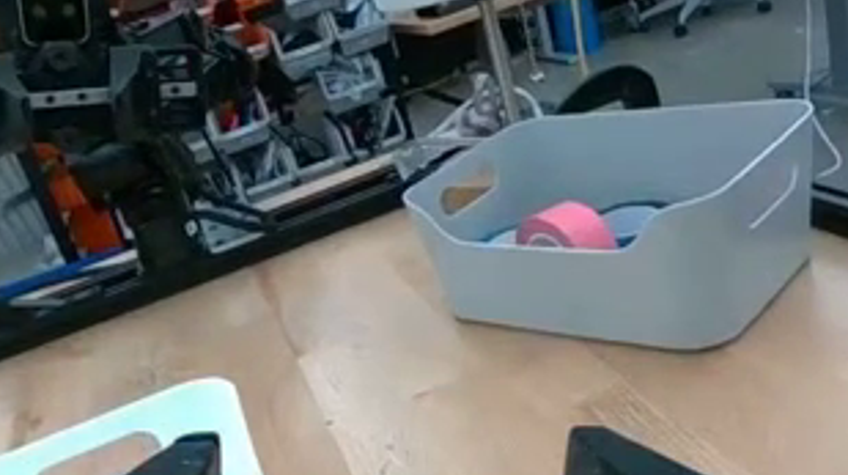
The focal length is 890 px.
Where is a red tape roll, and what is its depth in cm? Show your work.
Location: (566, 226)
Edge pixels: (520, 225), (607, 225)
Size in pixels = 607 - 520 = 87 px
Real size ≈ 4.7 cm
Distance = focal length · real size / size in pixels = 890 · 4.7 / 87 = 48.1 cm
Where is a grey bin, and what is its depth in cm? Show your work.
Location: (670, 292)
Edge pixels: (415, 225), (810, 225)
Size in pixels = 810 - 415 = 395 px
Real size ≈ 20.5 cm
Distance = focal length · real size / size in pixels = 890 · 20.5 / 395 = 46.2 cm
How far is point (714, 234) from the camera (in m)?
0.402
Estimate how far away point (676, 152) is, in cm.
53.3
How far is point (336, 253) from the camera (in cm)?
72.7
